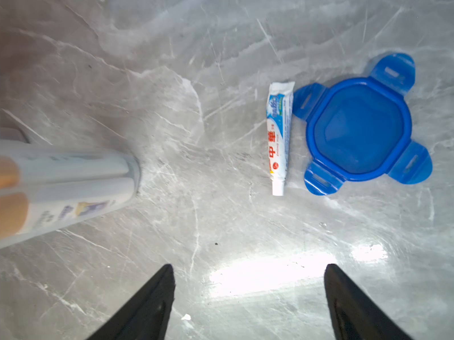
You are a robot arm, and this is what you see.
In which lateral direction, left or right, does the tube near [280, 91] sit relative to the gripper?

Right.

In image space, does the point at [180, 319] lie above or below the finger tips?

Below.

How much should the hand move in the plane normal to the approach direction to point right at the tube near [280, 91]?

Right 3.0 cm; up 6.5 cm.

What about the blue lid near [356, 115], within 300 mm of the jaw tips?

Yes.

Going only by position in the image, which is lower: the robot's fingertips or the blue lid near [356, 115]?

The robot's fingertips.

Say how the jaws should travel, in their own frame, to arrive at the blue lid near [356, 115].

Right 9.6 cm; up 4.9 cm; forward 11.3 cm.

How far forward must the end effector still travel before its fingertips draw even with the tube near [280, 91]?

Approximately 13.9 cm.

